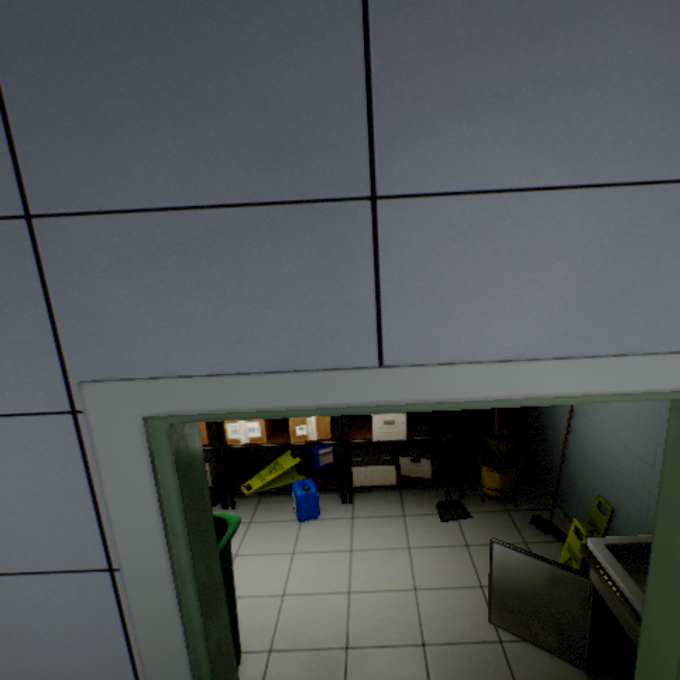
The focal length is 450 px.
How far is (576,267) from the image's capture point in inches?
42.7

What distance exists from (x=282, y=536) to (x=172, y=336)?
341 cm

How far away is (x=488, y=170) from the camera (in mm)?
1057

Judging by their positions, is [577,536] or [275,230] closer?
[275,230]

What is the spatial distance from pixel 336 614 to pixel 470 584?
3.40ft

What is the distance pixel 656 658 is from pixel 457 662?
5.14 ft

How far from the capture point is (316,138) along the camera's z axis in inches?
42.1

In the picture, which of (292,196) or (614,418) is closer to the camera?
(292,196)

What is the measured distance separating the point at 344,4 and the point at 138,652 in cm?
180

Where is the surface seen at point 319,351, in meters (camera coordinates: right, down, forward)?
(-0.05, 0.04, 1.16)

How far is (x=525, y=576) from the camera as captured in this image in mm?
2522

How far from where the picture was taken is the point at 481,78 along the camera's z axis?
103cm

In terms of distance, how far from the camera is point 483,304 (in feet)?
3.65

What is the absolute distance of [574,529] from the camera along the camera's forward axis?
2.99 meters

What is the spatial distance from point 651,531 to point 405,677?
1.77 m

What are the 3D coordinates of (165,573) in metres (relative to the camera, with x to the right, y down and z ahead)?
(-0.50, 0.68, 1.28)

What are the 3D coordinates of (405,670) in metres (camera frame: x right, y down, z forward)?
(0.40, 2.03, 2.58)

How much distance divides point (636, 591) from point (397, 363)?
169 cm

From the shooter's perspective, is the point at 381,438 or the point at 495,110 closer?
the point at 495,110

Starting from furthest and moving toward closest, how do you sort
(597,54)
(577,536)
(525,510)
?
(525,510), (577,536), (597,54)

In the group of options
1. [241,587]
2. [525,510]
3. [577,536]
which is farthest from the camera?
[525,510]

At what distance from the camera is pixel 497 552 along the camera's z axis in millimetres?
2629

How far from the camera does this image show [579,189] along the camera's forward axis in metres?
1.05
